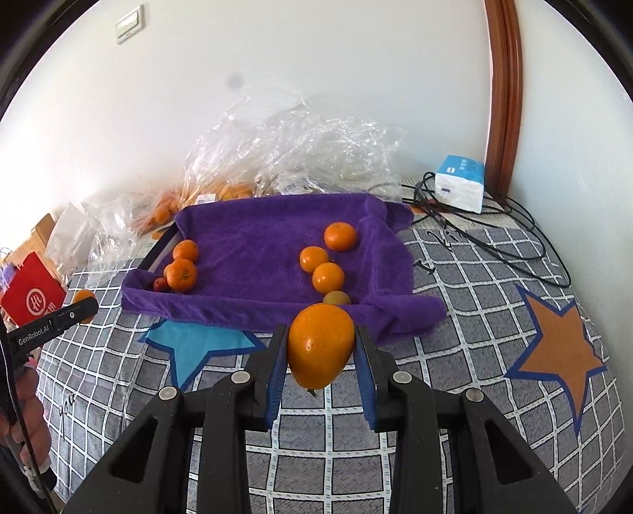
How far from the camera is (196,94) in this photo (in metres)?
0.361

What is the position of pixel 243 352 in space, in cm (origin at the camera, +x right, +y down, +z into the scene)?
(-7.6, 8.2, 22.2)

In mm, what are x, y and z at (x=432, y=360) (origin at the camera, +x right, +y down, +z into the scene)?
(99, 81, 190)

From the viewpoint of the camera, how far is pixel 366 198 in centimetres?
33.9

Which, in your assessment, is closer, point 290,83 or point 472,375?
point 472,375

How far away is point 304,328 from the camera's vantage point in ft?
0.340

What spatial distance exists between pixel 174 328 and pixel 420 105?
0.572 meters

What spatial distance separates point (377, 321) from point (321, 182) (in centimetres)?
26.7

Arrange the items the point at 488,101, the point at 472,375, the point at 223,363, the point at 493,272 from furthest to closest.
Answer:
the point at 488,101, the point at 493,272, the point at 223,363, the point at 472,375

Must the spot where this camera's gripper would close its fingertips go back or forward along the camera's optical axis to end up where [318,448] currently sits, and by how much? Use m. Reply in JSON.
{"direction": "forward", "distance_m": 0.022}

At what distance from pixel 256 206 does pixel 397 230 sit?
21.9 cm

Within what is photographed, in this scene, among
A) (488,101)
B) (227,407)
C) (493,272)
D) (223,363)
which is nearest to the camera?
(227,407)

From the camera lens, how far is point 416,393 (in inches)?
2.67

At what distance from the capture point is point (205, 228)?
0.381 metres

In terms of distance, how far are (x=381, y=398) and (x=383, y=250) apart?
20.1 centimetres

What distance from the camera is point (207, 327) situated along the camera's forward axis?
0.806 ft

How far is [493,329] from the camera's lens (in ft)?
0.651

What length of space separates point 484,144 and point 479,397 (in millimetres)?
597

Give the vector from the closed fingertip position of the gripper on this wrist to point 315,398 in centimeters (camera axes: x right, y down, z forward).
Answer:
(-0.6, 7.1, 5.4)

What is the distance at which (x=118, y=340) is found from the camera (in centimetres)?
23.2

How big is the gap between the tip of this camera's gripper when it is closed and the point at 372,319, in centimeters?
8.1

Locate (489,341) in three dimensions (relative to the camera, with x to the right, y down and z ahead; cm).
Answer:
(16.4, 7.0, 18.9)

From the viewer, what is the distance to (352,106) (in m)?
0.399

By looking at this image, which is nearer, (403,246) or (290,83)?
(403,246)

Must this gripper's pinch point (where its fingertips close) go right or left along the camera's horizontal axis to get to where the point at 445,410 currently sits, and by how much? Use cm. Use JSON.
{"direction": "right", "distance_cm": 4.0}

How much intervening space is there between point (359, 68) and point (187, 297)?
48.0 centimetres

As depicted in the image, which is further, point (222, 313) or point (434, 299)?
point (222, 313)
